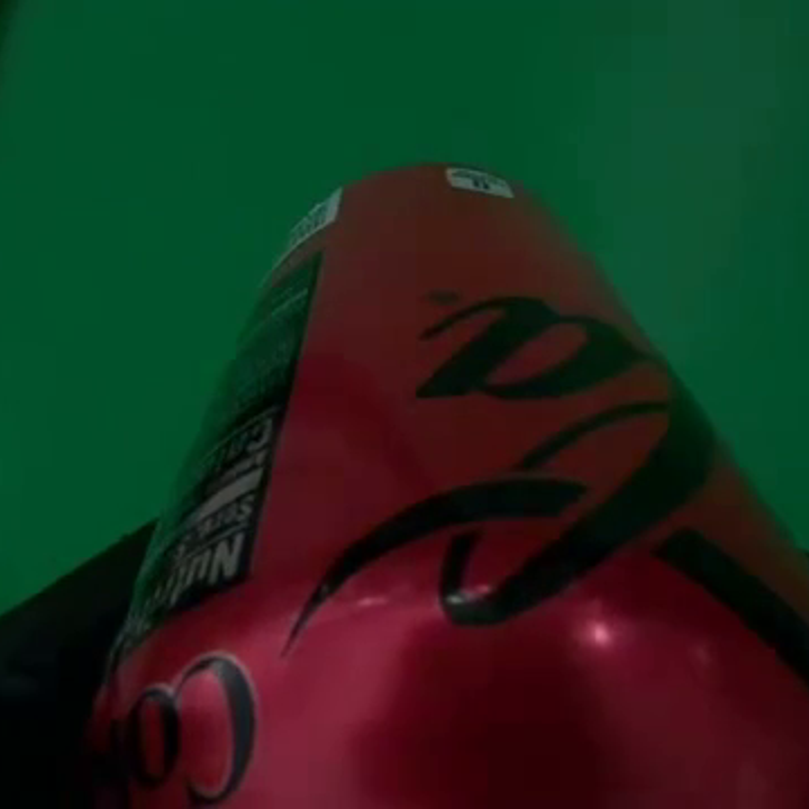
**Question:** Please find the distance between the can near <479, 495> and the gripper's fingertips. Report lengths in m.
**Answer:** 0.053

